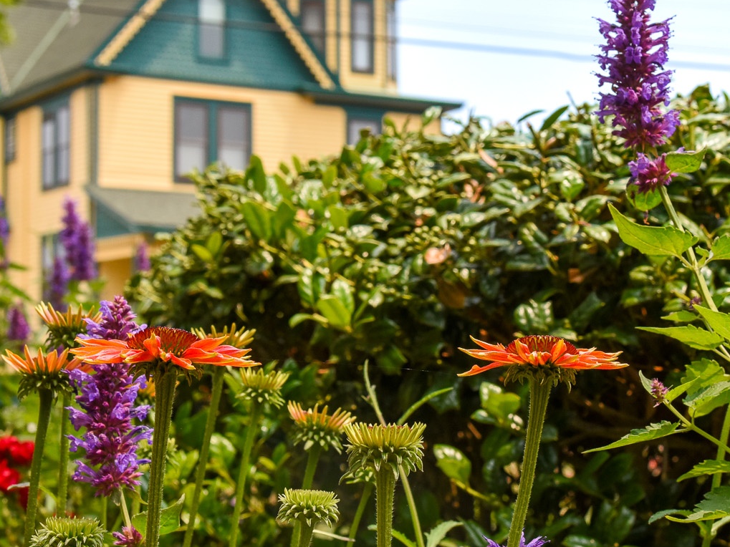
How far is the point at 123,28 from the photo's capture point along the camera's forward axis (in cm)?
2232

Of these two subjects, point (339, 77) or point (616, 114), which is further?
point (339, 77)

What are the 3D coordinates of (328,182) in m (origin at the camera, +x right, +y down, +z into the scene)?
(-0.10, -0.26, 3.23)

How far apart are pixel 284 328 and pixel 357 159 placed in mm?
576

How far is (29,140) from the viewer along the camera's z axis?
24.5m

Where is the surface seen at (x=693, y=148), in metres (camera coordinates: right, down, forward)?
(0.68, -0.26, 2.33)

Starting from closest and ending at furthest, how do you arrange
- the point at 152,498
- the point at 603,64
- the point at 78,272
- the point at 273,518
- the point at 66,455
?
1. the point at 152,498
2. the point at 603,64
3. the point at 66,455
4. the point at 273,518
5. the point at 78,272

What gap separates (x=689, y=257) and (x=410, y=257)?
0.98 meters

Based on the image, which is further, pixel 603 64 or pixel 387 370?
pixel 387 370

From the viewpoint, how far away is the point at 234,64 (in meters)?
23.6

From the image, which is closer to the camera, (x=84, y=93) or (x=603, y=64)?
(x=603, y=64)

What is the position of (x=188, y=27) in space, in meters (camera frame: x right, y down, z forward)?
(-3.56, -4.97, 23.16)

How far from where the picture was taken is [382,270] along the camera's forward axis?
2617 millimetres

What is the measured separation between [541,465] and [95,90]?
2120cm

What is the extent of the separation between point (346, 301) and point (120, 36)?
20.9m

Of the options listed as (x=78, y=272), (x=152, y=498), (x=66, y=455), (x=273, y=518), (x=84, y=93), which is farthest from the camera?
(x=84, y=93)

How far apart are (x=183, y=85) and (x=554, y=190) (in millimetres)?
21300

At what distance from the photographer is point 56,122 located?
2374 centimetres

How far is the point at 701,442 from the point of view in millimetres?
2346

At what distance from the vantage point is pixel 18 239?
2524cm

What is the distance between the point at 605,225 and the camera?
233 centimetres

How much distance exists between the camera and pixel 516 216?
2.47 meters

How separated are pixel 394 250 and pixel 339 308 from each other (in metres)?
0.30
